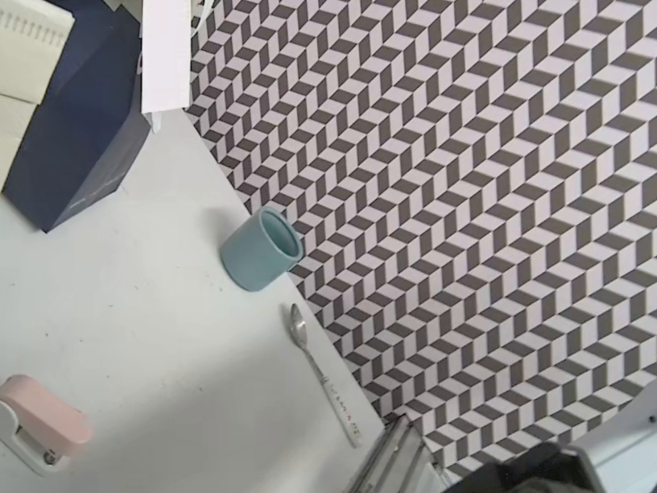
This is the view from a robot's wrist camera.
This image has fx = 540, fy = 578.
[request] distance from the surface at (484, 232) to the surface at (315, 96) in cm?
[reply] 28.1 centimetres
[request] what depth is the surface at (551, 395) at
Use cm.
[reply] 72.0 centimetres
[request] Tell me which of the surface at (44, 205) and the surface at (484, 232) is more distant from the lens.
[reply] The surface at (484, 232)
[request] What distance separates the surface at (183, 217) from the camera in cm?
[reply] 63.3 centimetres
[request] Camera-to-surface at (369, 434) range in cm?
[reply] 70.7 centimetres
